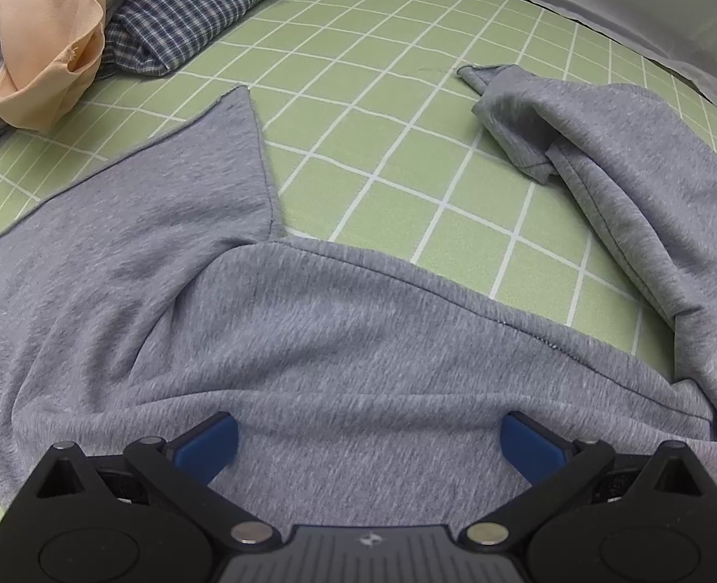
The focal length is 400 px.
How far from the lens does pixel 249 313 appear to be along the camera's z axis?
0.15 meters

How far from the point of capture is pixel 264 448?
0.13 metres

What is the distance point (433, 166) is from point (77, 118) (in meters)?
0.28

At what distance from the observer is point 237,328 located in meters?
0.15

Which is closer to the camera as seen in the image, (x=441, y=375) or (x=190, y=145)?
(x=441, y=375)

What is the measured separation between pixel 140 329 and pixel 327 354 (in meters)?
0.08

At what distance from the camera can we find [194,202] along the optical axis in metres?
0.18

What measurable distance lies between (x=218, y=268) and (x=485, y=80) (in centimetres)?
19.7

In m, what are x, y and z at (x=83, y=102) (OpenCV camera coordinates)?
(-0.233, -0.165, 0.250)

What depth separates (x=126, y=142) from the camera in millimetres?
217

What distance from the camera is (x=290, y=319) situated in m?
0.15

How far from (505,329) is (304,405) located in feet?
0.27

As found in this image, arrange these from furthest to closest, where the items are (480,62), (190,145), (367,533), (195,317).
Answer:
(480,62)
(190,145)
(195,317)
(367,533)

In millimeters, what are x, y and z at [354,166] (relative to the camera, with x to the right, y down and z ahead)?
(-2, -63, 195)

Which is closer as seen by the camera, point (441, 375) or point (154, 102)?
point (441, 375)

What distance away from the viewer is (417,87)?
0.23m

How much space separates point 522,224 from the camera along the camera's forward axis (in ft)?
0.59

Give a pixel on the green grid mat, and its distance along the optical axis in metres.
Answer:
[408, 115], 0.213 metres
